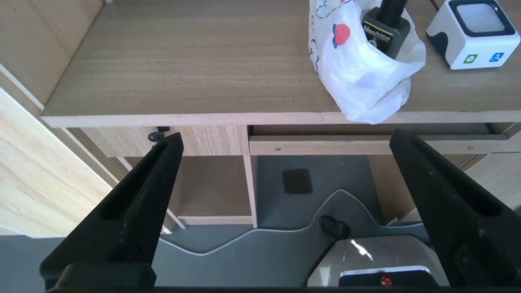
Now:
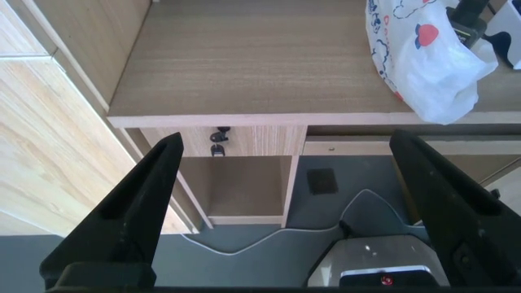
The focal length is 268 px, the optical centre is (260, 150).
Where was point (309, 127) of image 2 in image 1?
[250, 127]
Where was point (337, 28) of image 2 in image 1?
[284, 28]
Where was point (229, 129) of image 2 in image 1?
[168, 128]
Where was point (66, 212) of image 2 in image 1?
[28, 212]
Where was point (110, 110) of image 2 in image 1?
[44, 110]
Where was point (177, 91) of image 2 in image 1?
[114, 91]
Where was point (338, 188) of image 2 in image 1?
[312, 188]
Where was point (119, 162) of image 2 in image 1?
[66, 161]
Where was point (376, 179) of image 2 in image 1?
[351, 179]
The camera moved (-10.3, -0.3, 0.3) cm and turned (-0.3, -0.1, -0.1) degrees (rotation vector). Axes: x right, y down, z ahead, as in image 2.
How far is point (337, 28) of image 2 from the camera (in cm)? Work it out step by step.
In image 1: (284, 28)
Lens distortion: small
With the camera's turn undone = (284, 28) rotated by (0.3, 0.1, 0.1) degrees = (285, 26)
Parallax in x = 285 − 337 = -52 px
Pixels from centre = 285 − 260 = 25 px
Depth = (focal length × move right − pixels from centre × move ahead) ÷ parallax = (268 × (-10.3) − 25 × 0.3) ÷ (-52) = (-2760.4 − 7.5) ÷ (-52) = -2767.9 ÷ (-52) = 53.2 cm
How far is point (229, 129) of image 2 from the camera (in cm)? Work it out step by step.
In image 1: (168, 128)
Lens distortion: small
With the camera's turn undone = (168, 128) rotated by (0.3, 0.1, 0.1) degrees = (169, 126)
Parallax in x = 169 − 229 = -60 px
Pixels from centre = 169 − 260 = -91 px
Depth = (focal length × move right − pixels from centre × move ahead) ÷ parallax = (268 × (-10.3) − (-91) × 0.3) ÷ (-60) = (-2760.4 − (-27.3)) ÷ (-60) = -2733.1 ÷ (-60) = 45.6 cm
